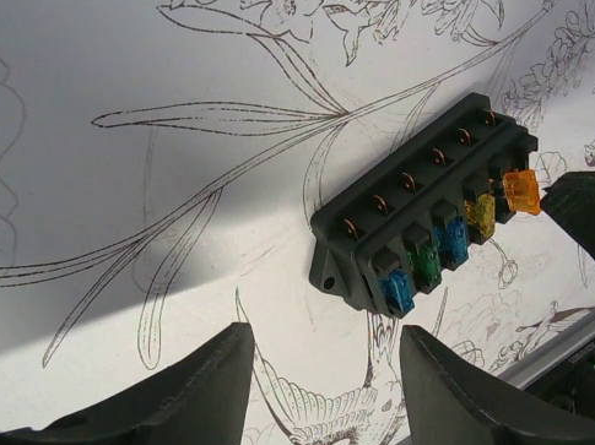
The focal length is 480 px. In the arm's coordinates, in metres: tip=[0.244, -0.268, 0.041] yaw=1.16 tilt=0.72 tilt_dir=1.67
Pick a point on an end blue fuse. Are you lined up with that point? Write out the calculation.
End blue fuse: at (395, 288)
Spot straight below the gripper: (250, 282)
Offset right in the picture ≈ 0.041 m
Offset up in the picture ≈ -0.002 m
Picture right, in the arm's axes = (cos(yaw), sin(yaw)) = (cos(1.16), sin(1.16)) = (0.399, 0.917)
Picture up, in the arm's axes = (-sin(yaw), cos(yaw)) = (-0.917, 0.399)
Move = offset right × picture right + offset up × picture up = 0.041 × (0.399, 0.917) + (-0.002) × (-0.917, 0.399) = (0.018, 0.037) m
Goal = tip + move = (0.244, -0.268) + (0.018, 0.037) = (0.262, -0.231) m
Distance to move = √(0.018² + 0.037²) = 0.041 m
Lined up (within 0.02 m)? 0.041 ≥ 0.02, so no
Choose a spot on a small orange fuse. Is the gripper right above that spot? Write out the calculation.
Small orange fuse: at (520, 186)
Spot straight below the gripper: (250, 282)
Offset right in the picture ≈ 0.102 m
Offset up in the picture ≈ 0.025 m
Picture right, in the arm's axes = (cos(yaw), sin(yaw)) = (cos(1.16), sin(1.16)) = (0.399, 0.917)
Picture up, in the arm's axes = (-sin(yaw), cos(yaw)) = (-0.917, 0.399)
Move = offset right × picture right + offset up × picture up = 0.102 × (0.399, 0.917) + 0.025 × (-0.917, 0.399) = (0.018, 0.104) m
Goal = tip + move = (0.244, -0.268) + (0.018, 0.104) = (0.262, -0.164) m
Distance to move = √(0.018² + 0.104²) = 0.106 m
Lined up (within 0.02 m)? 0.106 ≥ 0.02, so no
